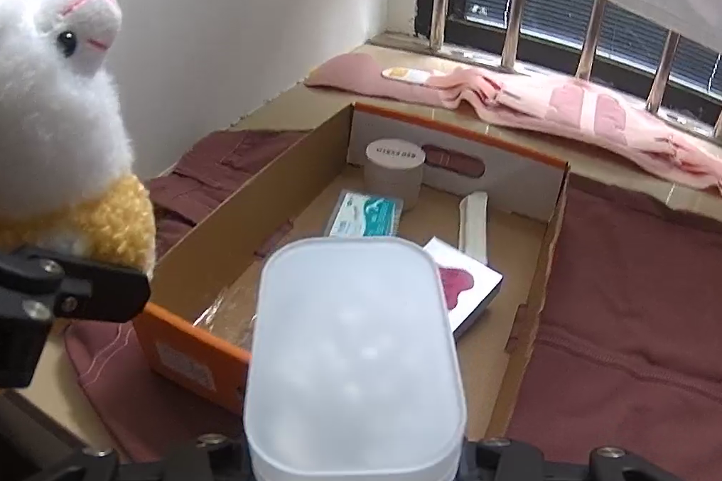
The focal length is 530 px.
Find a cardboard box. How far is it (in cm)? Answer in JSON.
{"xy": [214, 264], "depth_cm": 37.5}
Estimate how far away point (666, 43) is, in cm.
67.4
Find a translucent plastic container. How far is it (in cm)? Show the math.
Pixel: (352, 399)
Edges: (245, 400), (464, 400)
Apparent span = 464 - 245 = 219 px
Physical span ~ 3.9 cm
Distance = focal length * physical span / apparent span = 530 * 3.9 / 219 = 9.4 cm
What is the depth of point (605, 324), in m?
0.399
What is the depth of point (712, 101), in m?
0.759
